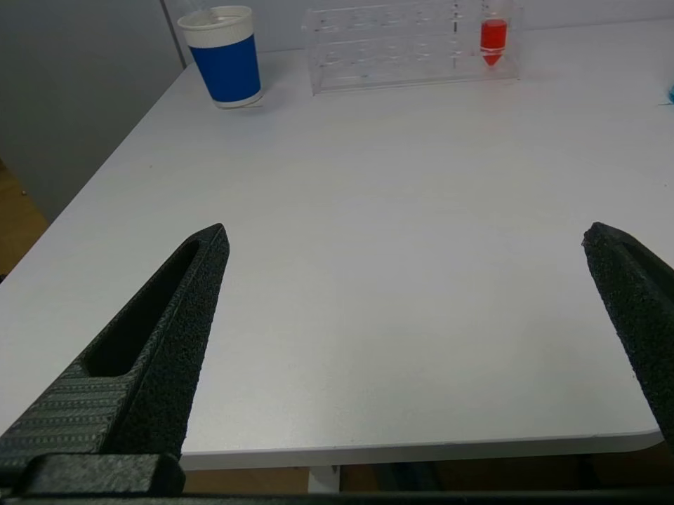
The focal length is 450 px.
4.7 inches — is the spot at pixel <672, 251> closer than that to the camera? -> no
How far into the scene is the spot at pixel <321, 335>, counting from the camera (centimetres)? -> 26.9
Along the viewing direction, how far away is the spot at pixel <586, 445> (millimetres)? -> 204
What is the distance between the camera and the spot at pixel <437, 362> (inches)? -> 9.6
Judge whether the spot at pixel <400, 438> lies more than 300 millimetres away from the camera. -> no
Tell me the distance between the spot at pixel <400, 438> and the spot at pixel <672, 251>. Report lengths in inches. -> 8.6
